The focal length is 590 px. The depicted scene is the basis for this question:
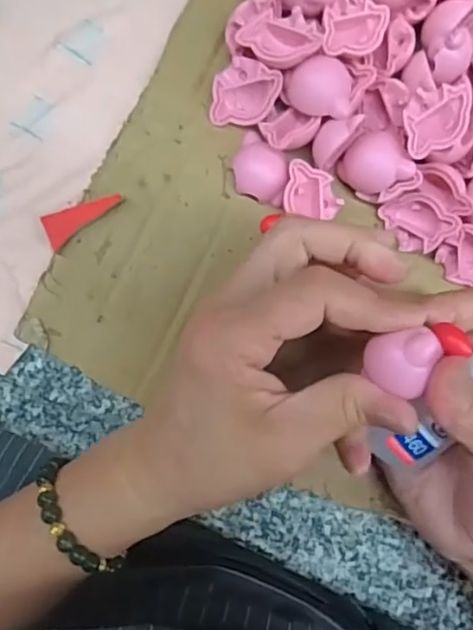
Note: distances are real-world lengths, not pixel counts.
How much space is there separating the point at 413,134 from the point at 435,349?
0.110 m

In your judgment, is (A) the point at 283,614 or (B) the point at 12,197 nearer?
(B) the point at 12,197

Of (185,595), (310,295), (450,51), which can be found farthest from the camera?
(185,595)

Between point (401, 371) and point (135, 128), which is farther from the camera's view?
point (135, 128)

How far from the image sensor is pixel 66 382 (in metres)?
0.284

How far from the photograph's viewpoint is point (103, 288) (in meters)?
0.284

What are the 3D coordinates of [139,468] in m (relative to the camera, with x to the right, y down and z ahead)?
(-0.039, 0.063, 0.238)

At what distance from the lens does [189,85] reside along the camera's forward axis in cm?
29.2

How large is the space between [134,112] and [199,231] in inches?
2.59

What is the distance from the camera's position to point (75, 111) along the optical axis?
292 mm

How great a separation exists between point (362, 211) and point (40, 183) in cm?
15.8

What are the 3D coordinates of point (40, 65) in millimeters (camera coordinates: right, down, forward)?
(-96, -122, 292)

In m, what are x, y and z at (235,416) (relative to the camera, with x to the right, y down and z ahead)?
(0.000, 0.037, 0.212)

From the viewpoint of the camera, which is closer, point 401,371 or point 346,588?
point 401,371

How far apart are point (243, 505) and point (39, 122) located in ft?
0.698

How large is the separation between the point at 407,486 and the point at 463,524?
0.093 ft

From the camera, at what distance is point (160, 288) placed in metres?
0.288

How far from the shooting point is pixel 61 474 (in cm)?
25.8

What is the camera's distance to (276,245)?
22.6 centimetres

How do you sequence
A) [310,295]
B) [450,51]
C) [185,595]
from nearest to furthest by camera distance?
1. [310,295]
2. [450,51]
3. [185,595]

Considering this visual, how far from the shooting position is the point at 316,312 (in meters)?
0.204

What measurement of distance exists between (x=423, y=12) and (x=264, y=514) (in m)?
0.255

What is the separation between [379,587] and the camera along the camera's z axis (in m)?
0.294
